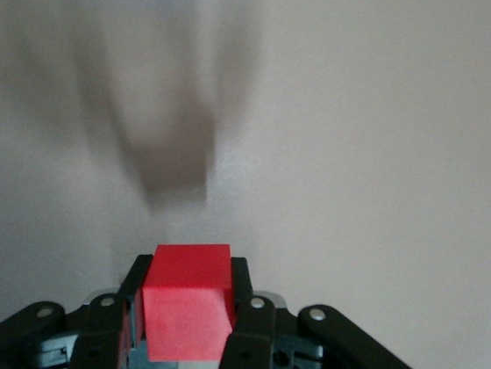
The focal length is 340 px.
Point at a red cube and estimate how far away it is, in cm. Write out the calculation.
Location: (188, 285)
Edges: (144, 302), (232, 302)
Size in the image = 232 - 144 = 88 px
Real size ~ 3.3 cm
Distance from the camera = focal length * real size / size in the image = 340 * 3.3 / 88 = 12.8 cm
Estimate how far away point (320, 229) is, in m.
0.230
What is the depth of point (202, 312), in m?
0.128
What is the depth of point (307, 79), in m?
0.183
